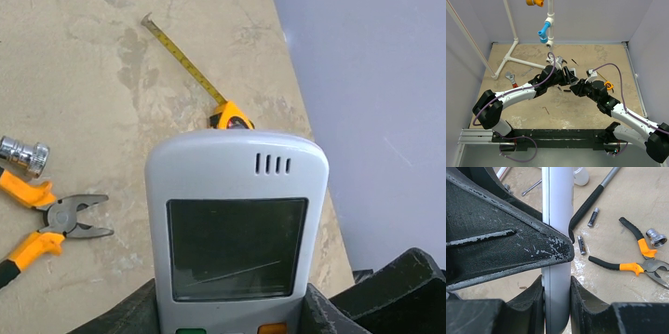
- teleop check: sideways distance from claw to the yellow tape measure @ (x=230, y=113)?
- left: 0.6 inches
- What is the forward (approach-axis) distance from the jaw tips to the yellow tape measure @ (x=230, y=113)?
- 11.3 inches
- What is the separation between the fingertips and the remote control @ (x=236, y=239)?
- 1.7 inches
